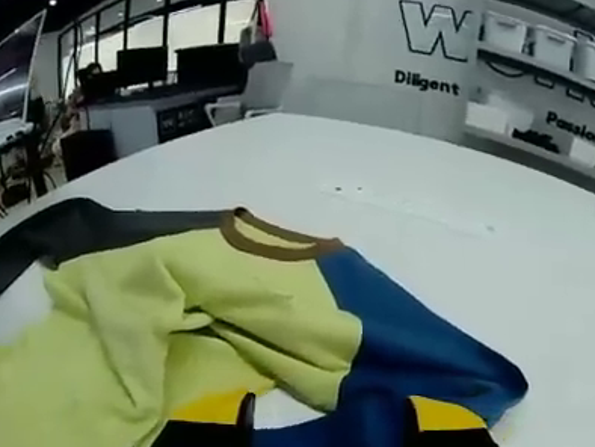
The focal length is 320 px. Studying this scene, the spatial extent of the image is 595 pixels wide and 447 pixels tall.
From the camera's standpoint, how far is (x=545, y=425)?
134 millimetres

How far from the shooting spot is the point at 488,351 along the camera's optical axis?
7.59 inches

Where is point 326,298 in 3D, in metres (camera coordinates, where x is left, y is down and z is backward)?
(-0.024, 0.061, -0.253)

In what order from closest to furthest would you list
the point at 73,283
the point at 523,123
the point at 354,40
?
the point at 73,283 < the point at 523,123 < the point at 354,40

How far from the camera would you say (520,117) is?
5.550 feet

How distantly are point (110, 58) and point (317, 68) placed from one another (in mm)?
3927

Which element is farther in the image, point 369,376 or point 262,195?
point 262,195

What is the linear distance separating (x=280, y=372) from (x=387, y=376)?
66 mm

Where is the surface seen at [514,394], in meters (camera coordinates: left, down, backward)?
(-0.132, 0.103, -0.141)

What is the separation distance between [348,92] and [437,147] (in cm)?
42.7

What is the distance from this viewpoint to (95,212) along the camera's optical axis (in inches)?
14.24

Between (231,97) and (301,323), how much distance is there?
2.449 m

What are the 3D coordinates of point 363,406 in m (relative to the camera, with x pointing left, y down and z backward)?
(-0.033, 0.096, -0.145)

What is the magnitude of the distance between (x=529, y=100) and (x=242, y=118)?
2.218 m

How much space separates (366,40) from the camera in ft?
7.380

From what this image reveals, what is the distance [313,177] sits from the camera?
20.05 inches

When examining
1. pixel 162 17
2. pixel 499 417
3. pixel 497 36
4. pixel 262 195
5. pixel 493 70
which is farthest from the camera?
pixel 162 17

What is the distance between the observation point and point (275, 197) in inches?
17.10

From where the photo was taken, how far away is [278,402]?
17.0 cm

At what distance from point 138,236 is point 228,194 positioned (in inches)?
5.95

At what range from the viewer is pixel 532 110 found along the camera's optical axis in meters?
1.877

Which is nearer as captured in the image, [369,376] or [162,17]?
[369,376]

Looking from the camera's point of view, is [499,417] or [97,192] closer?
[499,417]
